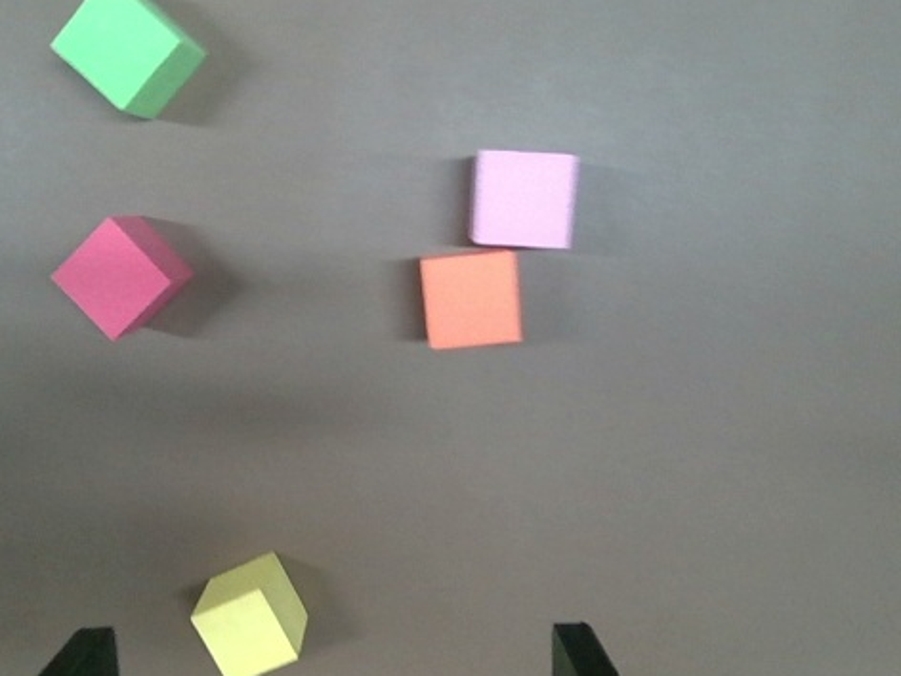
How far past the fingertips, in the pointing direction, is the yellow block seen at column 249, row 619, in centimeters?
About 36.6 centimeters along the axis.

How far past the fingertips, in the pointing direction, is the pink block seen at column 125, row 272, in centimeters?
About 34.4 centimeters along the axis.

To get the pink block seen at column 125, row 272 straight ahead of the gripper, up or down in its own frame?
You'd move up.

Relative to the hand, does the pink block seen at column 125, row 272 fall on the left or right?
For the pink block seen at column 125, row 272, it's left.

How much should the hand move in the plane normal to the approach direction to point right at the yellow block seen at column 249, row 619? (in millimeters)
You'd move 87 millimeters left and 172 millimeters down.

